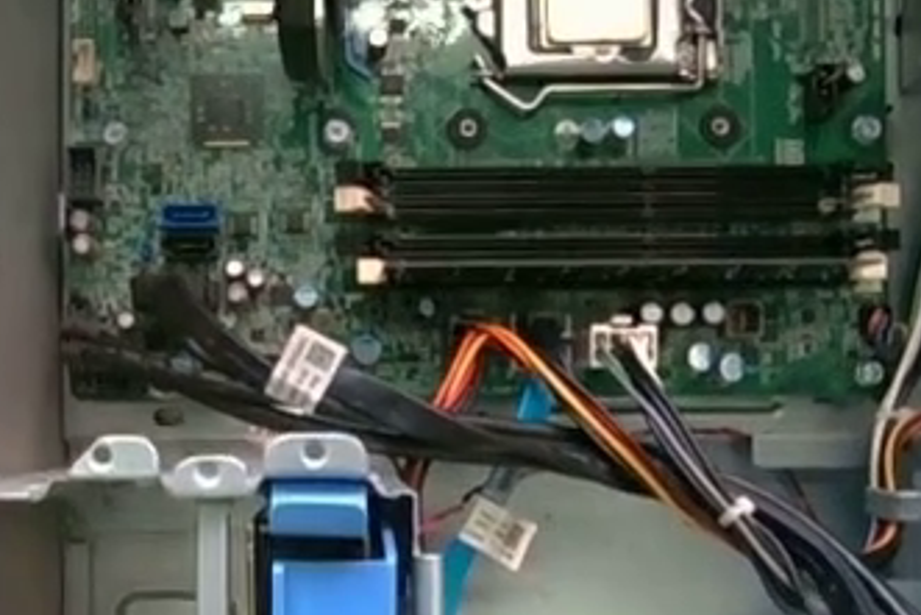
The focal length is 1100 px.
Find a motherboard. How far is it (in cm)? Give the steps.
Pixel: (449, 40)
Opposite edges: (70, 82), (889, 82)
Span in pixels = 889 - 70 = 819 px
Physical span ≈ 24.4 cm
Distance = focal length · physical span / span in pixels = 1100 · 24.4 / 819 = 32.8 cm
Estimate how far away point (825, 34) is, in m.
0.327
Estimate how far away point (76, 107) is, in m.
0.329
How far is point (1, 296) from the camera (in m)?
0.263
